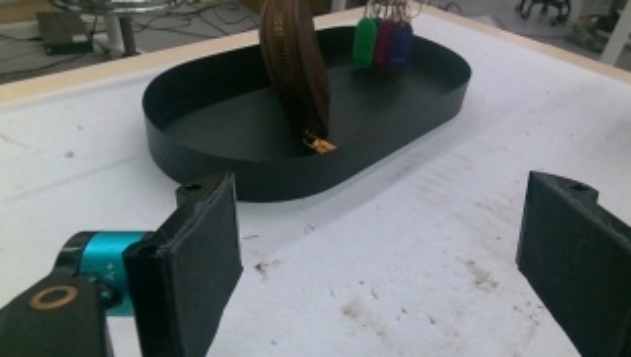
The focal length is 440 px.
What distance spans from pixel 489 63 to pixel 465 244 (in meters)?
0.315

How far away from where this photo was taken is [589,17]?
2827mm

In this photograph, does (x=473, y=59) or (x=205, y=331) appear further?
(x=473, y=59)

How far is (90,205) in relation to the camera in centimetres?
25.2

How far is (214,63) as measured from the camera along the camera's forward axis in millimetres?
358

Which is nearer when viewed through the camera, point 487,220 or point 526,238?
point 526,238

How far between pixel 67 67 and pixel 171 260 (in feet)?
6.675

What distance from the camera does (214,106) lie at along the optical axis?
353 mm

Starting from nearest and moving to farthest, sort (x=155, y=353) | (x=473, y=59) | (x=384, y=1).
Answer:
(x=155, y=353) → (x=384, y=1) → (x=473, y=59)

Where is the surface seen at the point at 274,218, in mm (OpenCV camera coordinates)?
(-23, 23, 255)

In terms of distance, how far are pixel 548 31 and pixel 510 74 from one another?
288.5 centimetres

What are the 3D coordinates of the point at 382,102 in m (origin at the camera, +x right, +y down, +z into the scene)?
(0.059, -0.067, 0.388)

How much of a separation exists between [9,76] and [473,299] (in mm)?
1977

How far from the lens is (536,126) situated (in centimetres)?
37.7

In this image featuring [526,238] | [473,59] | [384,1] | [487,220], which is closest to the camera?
[526,238]

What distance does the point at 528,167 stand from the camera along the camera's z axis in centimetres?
32.2

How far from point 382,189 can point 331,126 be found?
0.082 m

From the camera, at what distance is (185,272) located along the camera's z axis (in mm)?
79

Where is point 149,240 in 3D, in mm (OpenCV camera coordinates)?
(-28, 11, 77)

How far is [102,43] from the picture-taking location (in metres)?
1.908

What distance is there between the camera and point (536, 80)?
46.5 centimetres

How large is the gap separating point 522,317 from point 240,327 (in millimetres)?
136
